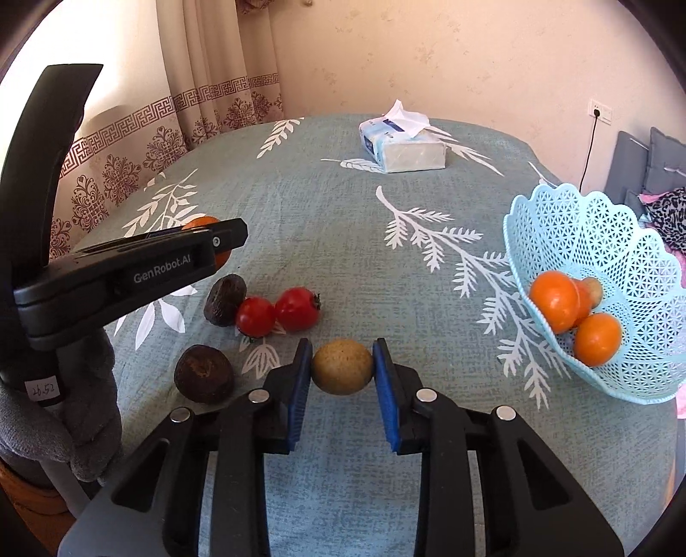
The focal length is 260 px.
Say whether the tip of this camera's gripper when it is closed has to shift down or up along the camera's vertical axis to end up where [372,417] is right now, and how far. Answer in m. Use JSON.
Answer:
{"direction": "down", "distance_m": 0.038}

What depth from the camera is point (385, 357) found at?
0.10m

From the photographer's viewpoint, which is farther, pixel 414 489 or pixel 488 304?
pixel 488 304

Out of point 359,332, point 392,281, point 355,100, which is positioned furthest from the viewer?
point 355,100

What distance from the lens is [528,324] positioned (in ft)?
0.51

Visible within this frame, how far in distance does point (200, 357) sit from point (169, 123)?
2.061 ft

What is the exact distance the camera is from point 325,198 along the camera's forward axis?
11.35 inches

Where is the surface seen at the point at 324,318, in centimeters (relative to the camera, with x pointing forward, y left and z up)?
(18.1, 1.1, -2.5)

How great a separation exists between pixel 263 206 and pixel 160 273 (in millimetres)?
235

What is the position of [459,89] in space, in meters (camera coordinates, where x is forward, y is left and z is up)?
(0.787, -0.491, 0.786)

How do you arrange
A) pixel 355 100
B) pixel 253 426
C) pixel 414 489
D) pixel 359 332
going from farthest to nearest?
pixel 355 100 > pixel 359 332 > pixel 414 489 > pixel 253 426

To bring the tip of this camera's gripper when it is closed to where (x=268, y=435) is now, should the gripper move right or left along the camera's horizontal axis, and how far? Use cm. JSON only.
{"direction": "left", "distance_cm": 2.2}

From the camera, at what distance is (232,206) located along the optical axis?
0.993ft

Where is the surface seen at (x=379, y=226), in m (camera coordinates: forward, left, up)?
(0.245, -0.038, 0.052)

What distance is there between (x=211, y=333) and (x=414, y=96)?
112.8 cm

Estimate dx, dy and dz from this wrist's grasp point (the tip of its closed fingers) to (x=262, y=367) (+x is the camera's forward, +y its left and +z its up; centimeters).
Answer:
(2.9, 5.0, -1.9)

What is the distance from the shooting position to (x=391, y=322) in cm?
17.3

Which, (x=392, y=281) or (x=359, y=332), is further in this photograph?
(x=392, y=281)

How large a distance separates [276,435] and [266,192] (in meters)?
0.30

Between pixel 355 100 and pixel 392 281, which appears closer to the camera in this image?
pixel 392 281

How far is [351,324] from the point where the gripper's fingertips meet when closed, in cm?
4.7

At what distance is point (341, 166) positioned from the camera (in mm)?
343

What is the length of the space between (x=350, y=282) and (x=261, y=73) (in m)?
1.12

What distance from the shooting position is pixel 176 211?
320mm

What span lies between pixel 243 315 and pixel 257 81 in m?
1.13

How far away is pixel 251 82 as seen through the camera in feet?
2.77

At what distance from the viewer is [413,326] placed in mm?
169
